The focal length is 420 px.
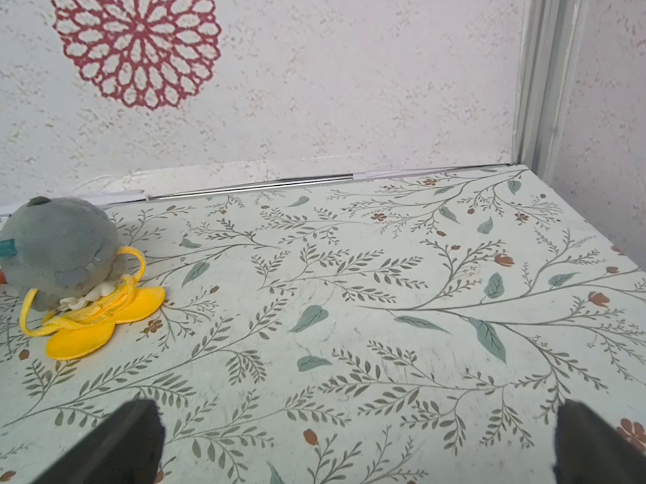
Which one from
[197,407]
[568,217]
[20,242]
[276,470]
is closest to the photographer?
[276,470]

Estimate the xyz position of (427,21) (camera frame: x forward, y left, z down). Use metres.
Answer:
(0.465, -0.124, -0.244)

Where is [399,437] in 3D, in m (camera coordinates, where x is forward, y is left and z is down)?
(0.250, -0.045, 0.101)

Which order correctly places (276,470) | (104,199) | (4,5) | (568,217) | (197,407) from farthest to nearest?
1. (104,199)
2. (4,5)
3. (568,217)
4. (197,407)
5. (276,470)

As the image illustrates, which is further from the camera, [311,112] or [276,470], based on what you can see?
[311,112]

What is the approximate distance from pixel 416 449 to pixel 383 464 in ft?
0.065

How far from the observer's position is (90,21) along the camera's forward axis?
451 mm

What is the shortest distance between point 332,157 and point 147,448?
46.5 cm

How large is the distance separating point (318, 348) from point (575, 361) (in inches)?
6.71

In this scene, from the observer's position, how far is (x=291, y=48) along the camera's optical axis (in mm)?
479

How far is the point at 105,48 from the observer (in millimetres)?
467

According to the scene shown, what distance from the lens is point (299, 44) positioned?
1.565 ft

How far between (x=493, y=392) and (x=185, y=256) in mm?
280

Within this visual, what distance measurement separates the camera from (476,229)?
1.303 feet

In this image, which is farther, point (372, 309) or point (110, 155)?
point (110, 155)

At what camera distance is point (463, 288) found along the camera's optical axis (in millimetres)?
338

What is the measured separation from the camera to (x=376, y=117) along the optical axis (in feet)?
1.715

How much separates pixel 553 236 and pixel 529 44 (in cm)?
23.4

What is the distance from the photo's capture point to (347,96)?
0.509m

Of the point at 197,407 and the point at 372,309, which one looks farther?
the point at 372,309

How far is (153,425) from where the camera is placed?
0.487 feet

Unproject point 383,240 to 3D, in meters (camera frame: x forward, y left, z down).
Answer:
(0.396, -0.058, -0.003)

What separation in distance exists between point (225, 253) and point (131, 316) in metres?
0.092
